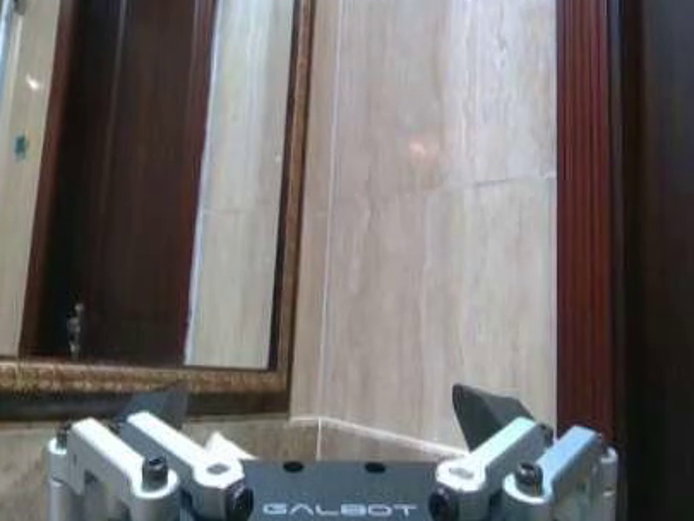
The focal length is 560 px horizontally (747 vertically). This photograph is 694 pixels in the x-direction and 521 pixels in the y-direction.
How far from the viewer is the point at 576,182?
720 mm

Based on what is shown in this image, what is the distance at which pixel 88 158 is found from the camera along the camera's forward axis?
1.656 metres

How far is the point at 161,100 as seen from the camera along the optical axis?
1.492 metres

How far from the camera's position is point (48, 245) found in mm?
1564

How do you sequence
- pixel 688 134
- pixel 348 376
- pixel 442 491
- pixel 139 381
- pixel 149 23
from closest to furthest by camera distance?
1. pixel 442 491
2. pixel 139 381
3. pixel 688 134
4. pixel 348 376
5. pixel 149 23

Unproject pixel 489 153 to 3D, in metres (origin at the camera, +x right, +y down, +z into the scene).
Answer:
(0.202, -0.117, 0.824)

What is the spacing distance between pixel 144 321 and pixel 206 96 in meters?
0.495

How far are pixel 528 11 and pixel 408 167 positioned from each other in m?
0.241

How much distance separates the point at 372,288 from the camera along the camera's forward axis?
911mm

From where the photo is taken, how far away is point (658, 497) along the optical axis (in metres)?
0.736

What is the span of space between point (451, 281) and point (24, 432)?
22.29 inches

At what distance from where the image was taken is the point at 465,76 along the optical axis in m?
0.861

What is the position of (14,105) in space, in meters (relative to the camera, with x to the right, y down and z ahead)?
(-1.164, -0.406, 1.834)

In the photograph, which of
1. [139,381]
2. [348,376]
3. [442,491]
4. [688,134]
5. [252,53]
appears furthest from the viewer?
[252,53]

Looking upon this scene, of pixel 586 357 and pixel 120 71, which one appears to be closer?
pixel 586 357

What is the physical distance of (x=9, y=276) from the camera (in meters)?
1.673

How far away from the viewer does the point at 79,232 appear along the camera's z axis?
5.358 feet

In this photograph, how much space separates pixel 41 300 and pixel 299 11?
3.638 feet

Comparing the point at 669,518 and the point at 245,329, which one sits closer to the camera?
the point at 669,518

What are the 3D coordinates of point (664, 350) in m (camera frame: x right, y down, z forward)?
(0.397, 0.083, 0.754)

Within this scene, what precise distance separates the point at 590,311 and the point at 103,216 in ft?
4.469

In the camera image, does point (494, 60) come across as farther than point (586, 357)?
Yes

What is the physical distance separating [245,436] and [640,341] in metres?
0.517
